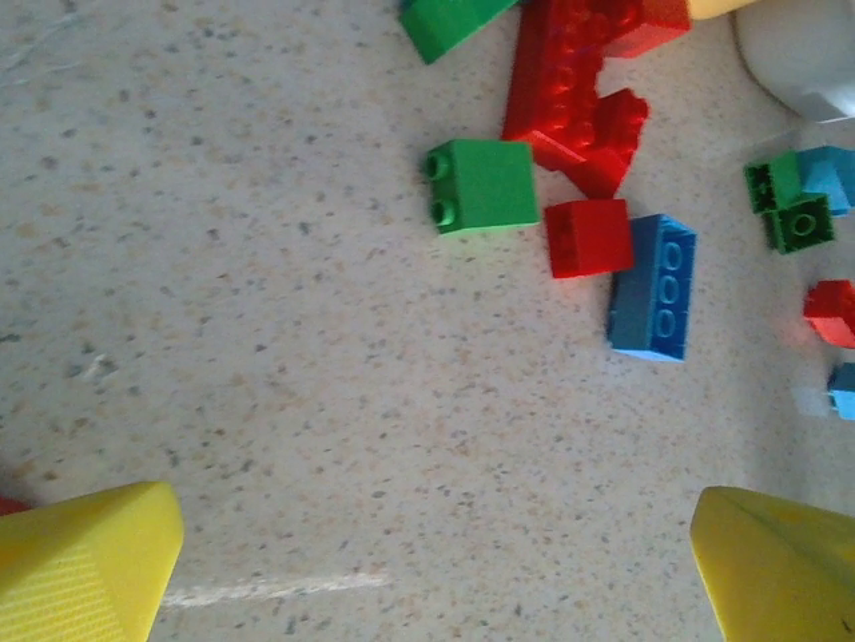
**How far is the green brick @ 482,179 beyond where the jaws currently end, along the gripper axis? No need to be exact.**
About 5 inches along the axis.

**What distance is the light blue lego @ 648,314 from the robot's fingertips? No need to be exact.**
The light blue lego @ 648,314 is 7 inches away.

**Horizontally speaking, is the green brick @ 482,179 right of the tool tip? (yes/no)**
Yes

**wrist camera: gripper needs up or down to point at the green brick @ 482,179?**
Up, as the camera sees it.

